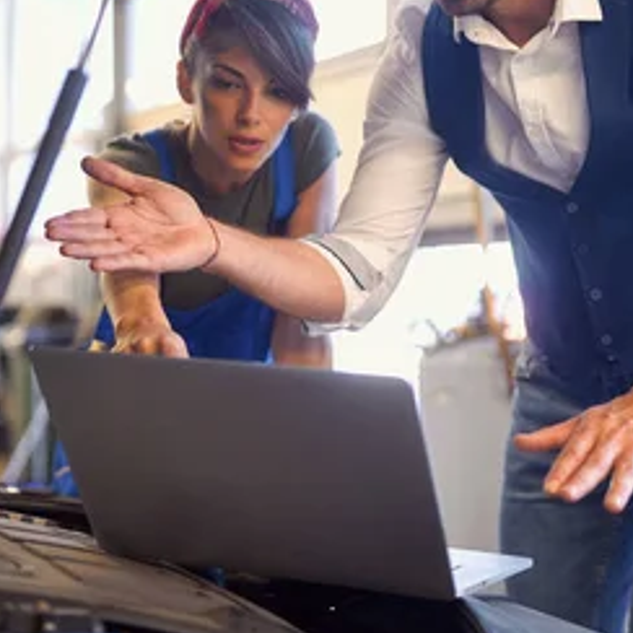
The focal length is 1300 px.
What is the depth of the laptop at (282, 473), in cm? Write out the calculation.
Edge pixels: (86, 517), (528, 558)
Real span ≈ 31.5 cm
Span in the image = √((528 − 86)² + (558 − 517)²) = 444 px
Distance = focal length × real span / span in the image = 1300 × 31.5 / 444 = 92.2 cm
